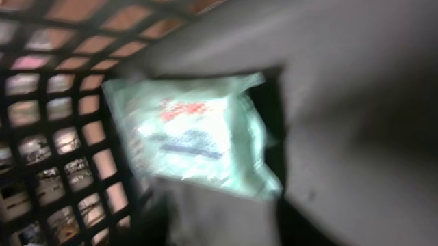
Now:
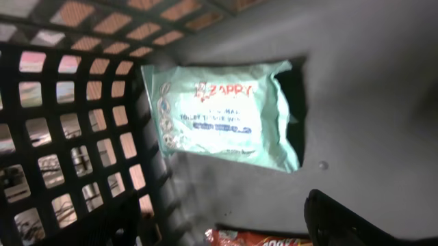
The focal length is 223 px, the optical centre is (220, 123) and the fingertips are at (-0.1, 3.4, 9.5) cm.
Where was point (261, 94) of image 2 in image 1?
[227, 114]
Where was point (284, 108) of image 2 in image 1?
[258, 130]
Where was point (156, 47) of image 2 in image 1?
[121, 58]
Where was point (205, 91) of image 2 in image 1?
[170, 110]
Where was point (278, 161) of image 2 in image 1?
[255, 190]
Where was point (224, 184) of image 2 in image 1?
[205, 208]
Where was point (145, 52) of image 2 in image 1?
[111, 64]
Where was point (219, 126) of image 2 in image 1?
[187, 149]
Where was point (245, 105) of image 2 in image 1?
[211, 127]
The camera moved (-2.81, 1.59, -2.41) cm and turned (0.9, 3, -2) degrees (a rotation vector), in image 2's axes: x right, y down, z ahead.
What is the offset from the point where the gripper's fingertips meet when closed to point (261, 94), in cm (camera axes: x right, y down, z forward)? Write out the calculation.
Same point in image 1: (227, 114)
Lens distortion: small
Corrected for the turn = (227, 114) rotated by (-0.9, -3, 2) degrees = (216, 118)
Shift in x = 216 - 261 = -45 px
Pixels from centre = 216 - 220 = -4 px
Depth = (focal length * move right - pixels from centre * move ahead) / shift = (223 * (-2.81) - (-4) * (-2.41)) / (-45) = (-626.63 - 9.64) / (-45) = -636.27 / (-45) = 14.1 cm
Right of the camera = (x - centre x) * depth / focal length = (261 - 220) * 14.1 / 223 = 2.6 cm
Down from the camera = (y - centre y) * depth / focal length = (94 - 123) * 14.1 / 223 = -1.8 cm
From the fingertips = (right, down, depth) - fingertips = (2.6, -1.8, 14.1) - (-0.1, 3.4, 9.5) = (2.7, -5.2, 4.6) cm
Would the fingertips close on that exact spot? no
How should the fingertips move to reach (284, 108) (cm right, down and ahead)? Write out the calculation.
Same point in image 1: (258, 130)
Lens distortion: small
Corrected for the turn = (258, 130) rotated by (-0.9, -3, 2) degrees = (246, 135)
Shift in x = 246 - 284 = -38 px
Pixels from centre = 246 - 220 = 26 px
Depth = (focal length * move right - pixels from centre * move ahead) / shift = (223 * (-2.81) - 26 * (-2.41)) / (-38) = (-626.63 - (-62.66)) / (-38) = -563.97 / (-38) = 14.8 cm
Right of the camera = (x - centre x) * depth / focal length = (284 - 220) * 14.8 / 223 = 4.2 cm
Down from the camera = (y - centre y) * depth / focal length = (108 - 123) * 14.8 / 223 = -1.0 cm
From the fingertips = (right, down, depth) - fingertips = (4.2, -1.0, 14.8) - (-0.1, 3.4, 9.5) = (4.3, -4.4, 5.3) cm
Would the fingertips close on that exact spot? no
